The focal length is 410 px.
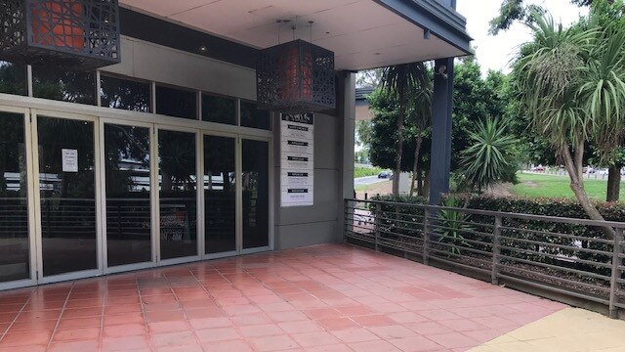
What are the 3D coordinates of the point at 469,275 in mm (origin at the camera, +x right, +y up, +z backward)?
(2032, -1285, -5324)

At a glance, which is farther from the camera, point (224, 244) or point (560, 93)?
point (224, 244)

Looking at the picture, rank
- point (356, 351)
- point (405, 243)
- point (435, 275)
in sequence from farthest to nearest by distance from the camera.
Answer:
point (405, 243) > point (435, 275) > point (356, 351)

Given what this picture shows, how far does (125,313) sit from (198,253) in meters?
2.14

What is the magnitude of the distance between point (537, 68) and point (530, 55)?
0.26 m

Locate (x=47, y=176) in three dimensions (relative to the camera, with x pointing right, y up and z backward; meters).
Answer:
(-2.88, -0.01, -4.46)

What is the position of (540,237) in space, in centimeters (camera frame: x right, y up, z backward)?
(275, -74, -495)

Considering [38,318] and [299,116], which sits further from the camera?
[299,116]

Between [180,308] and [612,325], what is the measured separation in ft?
12.9

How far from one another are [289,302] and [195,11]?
3.40 m

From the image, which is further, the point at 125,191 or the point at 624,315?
the point at 125,191

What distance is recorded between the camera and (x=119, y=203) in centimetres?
505

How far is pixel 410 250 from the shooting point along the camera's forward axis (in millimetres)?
6223

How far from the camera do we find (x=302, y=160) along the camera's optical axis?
7.10 m

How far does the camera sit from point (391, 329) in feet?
11.5

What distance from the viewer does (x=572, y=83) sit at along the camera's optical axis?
14.6 feet

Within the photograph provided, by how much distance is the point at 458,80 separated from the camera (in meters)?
9.92

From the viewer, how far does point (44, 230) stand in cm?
445

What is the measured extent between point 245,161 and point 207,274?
192cm

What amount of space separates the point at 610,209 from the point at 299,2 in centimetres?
418

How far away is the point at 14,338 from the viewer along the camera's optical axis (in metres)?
3.12

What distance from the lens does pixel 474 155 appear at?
6.48m

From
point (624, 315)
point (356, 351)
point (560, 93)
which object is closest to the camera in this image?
point (356, 351)
